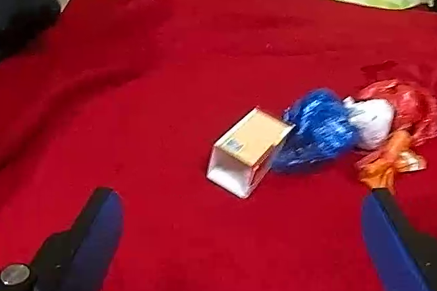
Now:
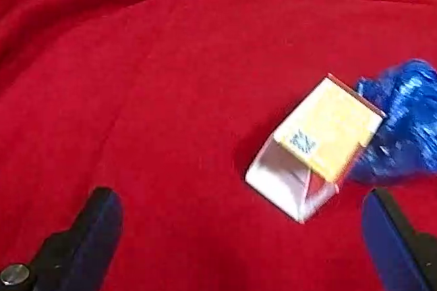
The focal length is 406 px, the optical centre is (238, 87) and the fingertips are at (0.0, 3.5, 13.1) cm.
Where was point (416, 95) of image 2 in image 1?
[315, 111]
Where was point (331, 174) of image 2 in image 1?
[252, 162]
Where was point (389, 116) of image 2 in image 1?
[299, 126]
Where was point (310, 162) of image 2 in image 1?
[240, 157]
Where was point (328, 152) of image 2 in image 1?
[250, 150]
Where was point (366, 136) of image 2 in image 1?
[279, 140]
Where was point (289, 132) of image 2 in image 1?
[224, 141]
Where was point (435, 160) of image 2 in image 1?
[327, 150]
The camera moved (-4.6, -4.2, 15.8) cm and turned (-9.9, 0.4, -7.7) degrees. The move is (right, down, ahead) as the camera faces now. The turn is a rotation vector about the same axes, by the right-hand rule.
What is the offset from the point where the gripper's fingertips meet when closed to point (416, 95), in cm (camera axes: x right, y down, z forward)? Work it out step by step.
Same point in image 1: (315, 111)
Lens distortion: too large to triangulate
Depth by eye: about 25.7 cm
Right of the camera: about 12.1 cm
Down from the camera: about 0.5 cm
From the fingertips = (right, down, depth) - fingertips = (12.1, 0.5, 25.7) - (0.0, 3.5, 13.1) = (12.1, -3.0, 12.6) cm
Would closing now pinch that exact spot? no
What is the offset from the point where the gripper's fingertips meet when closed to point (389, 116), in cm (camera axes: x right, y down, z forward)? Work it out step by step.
Same point in image 1: (299, 126)
Lens distortion: too large to triangulate
Depth by eye: about 26.0 cm
Right of the camera: about 10.1 cm
Down from the camera: about 1.9 cm
From the fingertips = (right, down, depth) - fingertips = (10.1, 1.9, 26.0) - (0.0, 3.5, 13.1) = (10.1, -1.6, 12.9) cm
Would closing now pinch that exact spot? no
